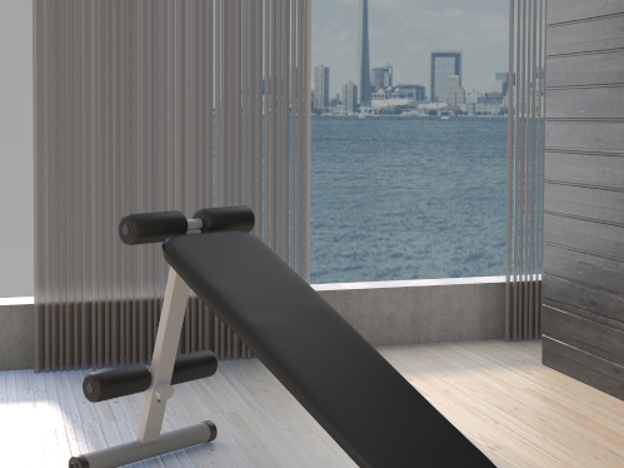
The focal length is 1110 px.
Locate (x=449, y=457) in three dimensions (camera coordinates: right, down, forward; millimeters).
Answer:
(325, 525, 2630)

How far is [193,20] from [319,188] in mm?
30368

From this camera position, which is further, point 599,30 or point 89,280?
point 89,280

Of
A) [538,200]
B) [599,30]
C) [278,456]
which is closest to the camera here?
[278,456]

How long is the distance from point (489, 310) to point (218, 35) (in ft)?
5.76

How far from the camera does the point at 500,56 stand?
33024 millimetres

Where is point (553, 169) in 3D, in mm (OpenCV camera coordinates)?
(972, -258, 4407)

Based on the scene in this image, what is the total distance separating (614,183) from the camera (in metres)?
3.96

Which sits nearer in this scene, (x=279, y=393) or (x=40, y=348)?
(x=279, y=393)

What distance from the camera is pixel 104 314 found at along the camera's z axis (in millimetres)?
4551

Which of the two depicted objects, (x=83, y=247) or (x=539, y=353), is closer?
(x=83, y=247)

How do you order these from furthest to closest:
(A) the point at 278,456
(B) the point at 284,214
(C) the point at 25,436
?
(B) the point at 284,214
(C) the point at 25,436
(A) the point at 278,456

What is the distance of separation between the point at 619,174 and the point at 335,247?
30980mm

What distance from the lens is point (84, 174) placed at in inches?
175

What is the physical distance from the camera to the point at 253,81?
4.61 m

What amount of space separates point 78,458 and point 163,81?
1.81 m

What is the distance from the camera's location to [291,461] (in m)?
3.32

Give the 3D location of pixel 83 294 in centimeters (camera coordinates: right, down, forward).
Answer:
(-90, 24, 449)

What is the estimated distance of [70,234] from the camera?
447cm

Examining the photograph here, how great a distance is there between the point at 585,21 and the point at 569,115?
14.7 inches

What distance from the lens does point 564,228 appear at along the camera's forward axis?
4331 mm

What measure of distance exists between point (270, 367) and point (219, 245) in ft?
1.58

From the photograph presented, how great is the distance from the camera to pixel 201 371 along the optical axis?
3.38 meters
